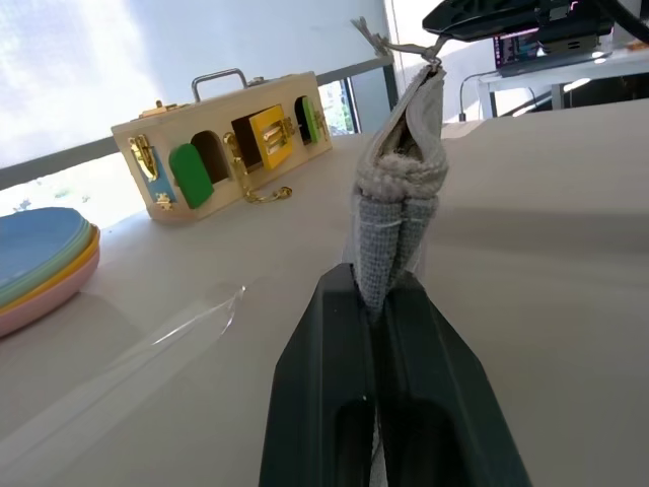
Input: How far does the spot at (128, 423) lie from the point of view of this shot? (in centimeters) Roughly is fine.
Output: About 20 centimeters from the camera.
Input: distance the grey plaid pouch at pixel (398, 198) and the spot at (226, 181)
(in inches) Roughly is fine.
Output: The distance is about 20 inches.
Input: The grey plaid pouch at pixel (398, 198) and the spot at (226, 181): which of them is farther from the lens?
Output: The spot at (226, 181) is the more distant one.
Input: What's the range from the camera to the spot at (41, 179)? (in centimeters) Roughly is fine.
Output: Around 74 centimeters.
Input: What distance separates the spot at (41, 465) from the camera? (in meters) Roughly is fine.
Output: That's 0.19 meters.
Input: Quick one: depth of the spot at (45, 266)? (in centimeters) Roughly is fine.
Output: Depth: 33 centimeters.
